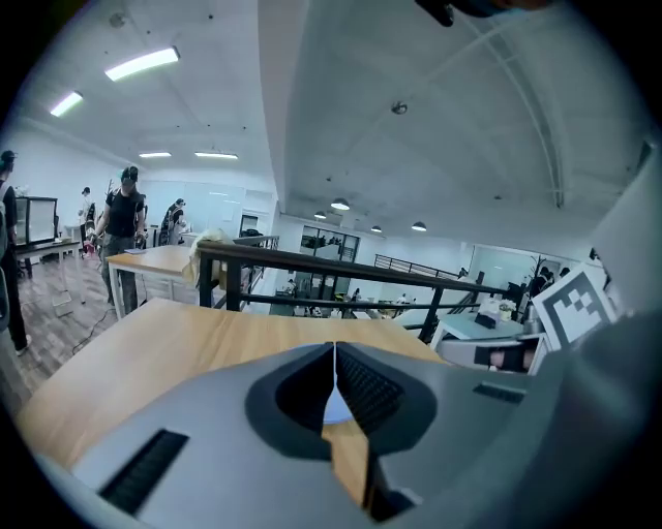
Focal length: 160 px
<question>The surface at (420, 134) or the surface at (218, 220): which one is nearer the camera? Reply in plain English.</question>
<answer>The nearer one is the surface at (420, 134).</answer>
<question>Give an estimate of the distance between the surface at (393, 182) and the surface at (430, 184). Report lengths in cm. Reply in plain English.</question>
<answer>110 cm or so.</answer>
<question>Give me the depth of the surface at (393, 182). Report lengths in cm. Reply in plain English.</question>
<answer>Maybe 422 cm.</answer>
